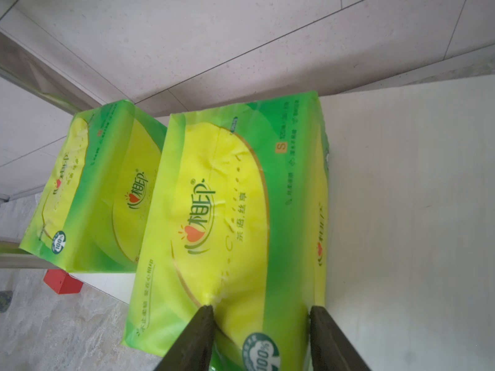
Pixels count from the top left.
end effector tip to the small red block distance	0.403 meters.
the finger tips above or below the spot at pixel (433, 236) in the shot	Below.
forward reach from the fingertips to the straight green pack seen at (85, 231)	0.067 meters.
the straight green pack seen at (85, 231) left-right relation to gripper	Left.
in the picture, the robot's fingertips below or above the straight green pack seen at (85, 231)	Below.
